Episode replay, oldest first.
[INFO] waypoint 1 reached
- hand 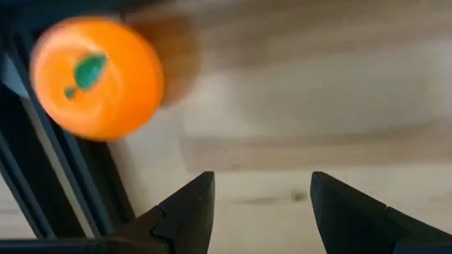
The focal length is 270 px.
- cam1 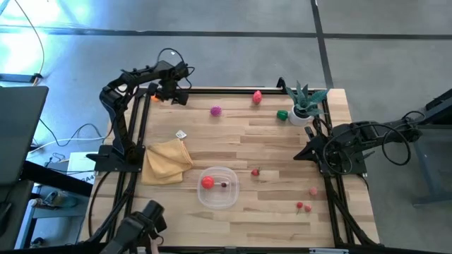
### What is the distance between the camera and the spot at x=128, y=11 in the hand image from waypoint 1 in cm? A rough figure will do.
~14 centimetres.

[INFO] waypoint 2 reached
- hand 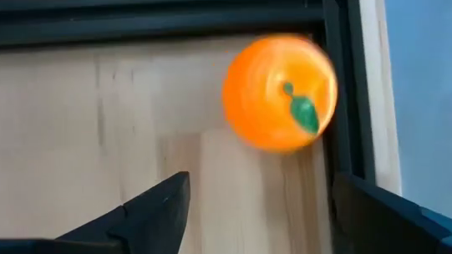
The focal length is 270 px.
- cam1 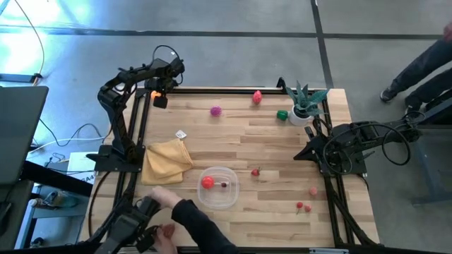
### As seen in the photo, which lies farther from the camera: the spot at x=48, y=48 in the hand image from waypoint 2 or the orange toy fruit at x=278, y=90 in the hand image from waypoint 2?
The spot at x=48, y=48 in the hand image from waypoint 2.

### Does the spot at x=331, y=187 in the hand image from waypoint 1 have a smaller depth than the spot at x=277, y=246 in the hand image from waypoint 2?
Yes.

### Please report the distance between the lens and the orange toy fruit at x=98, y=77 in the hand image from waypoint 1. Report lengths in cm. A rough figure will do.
~11 centimetres.

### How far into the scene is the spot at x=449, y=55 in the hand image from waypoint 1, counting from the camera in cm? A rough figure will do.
~10 centimetres.

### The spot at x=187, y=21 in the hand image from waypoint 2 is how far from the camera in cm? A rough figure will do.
~13 centimetres.

